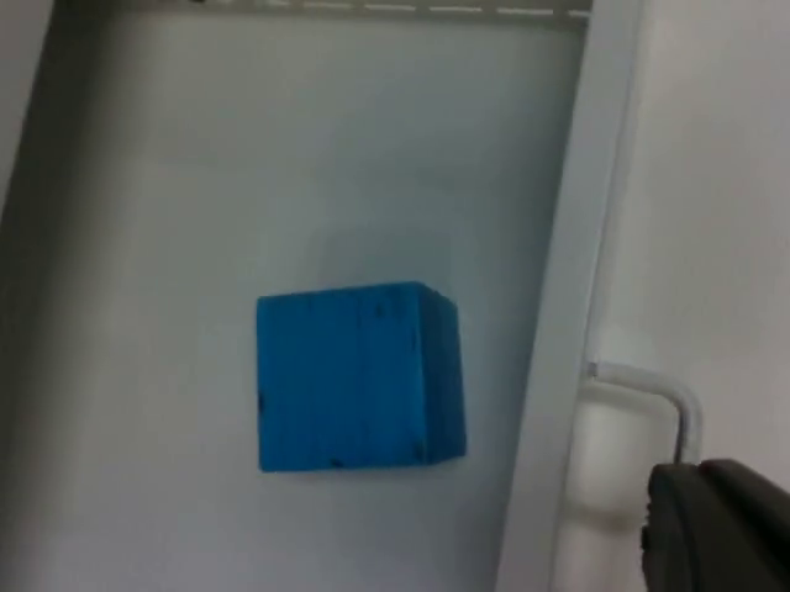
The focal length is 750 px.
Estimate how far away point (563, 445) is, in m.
0.196
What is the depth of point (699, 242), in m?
0.238
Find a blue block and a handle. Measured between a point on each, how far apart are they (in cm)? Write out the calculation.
Blue block: pixel (359, 378), depth: about 21.6 cm
Handle: pixel (642, 378), depth: about 23.8 cm
Offset across the image: about 8.7 cm
Depth offset = 23.8 - 21.6 = 2.2 cm
Distance = sqrt(offset across the image^2 + depth offset^2) = sqrt(8.7^2 + 2.2^2) = 9.0 cm
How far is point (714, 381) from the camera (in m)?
0.229
